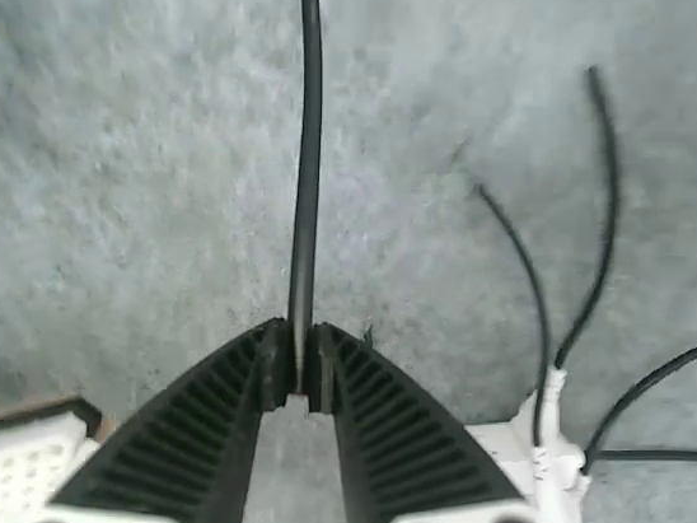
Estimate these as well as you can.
Looking at the spot at (365, 420) and the spot at (143, 83), what sits nearer the lens is the spot at (365, 420).
Looking at the spot at (667, 89) and the spot at (425, 407), what sits nearer the lens is the spot at (425, 407).
The camera sees the spot at (162, 308) at a depth of 248 millimeters.
Measured from the camera, the spot at (70, 138) is 219 millimeters away.
